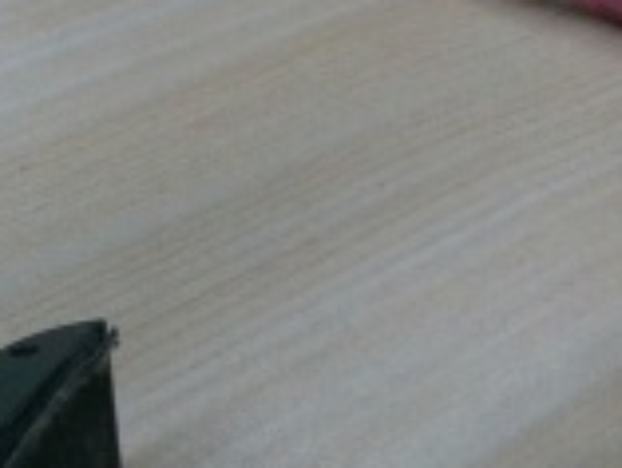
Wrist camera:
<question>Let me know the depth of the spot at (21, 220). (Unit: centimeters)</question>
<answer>13.3 cm.</answer>
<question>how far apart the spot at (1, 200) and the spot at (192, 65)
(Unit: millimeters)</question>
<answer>39 mm.</answer>
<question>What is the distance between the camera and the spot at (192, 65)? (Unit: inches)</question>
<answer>5.9 in.</answer>
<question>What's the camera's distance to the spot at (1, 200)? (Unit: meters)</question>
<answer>0.134 m.</answer>
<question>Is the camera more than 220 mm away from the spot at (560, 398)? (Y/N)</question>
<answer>N.</answer>
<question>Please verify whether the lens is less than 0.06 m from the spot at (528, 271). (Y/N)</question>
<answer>N.</answer>
